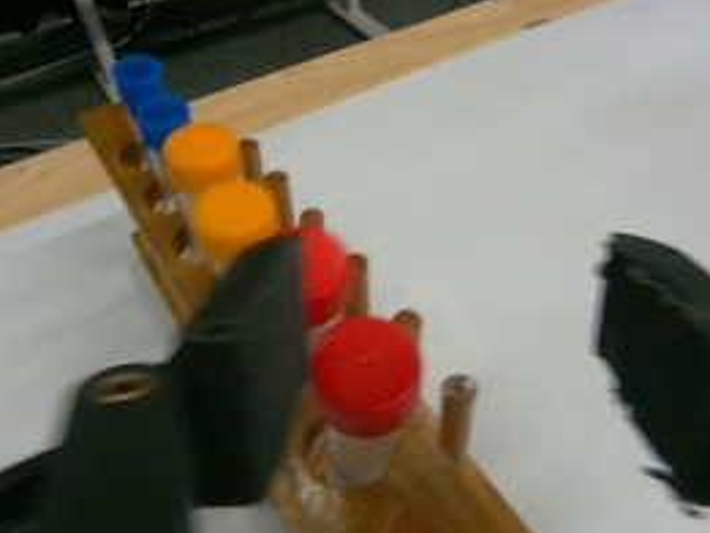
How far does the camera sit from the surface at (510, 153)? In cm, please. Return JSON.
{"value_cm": 36.6}
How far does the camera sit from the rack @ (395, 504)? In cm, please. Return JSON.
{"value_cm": 20.4}
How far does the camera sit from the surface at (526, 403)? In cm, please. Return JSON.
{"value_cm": 24.7}
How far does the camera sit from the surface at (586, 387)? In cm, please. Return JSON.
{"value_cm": 25.0}
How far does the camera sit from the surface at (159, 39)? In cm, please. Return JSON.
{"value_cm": 183.1}
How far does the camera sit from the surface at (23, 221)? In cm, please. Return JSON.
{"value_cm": 37.6}
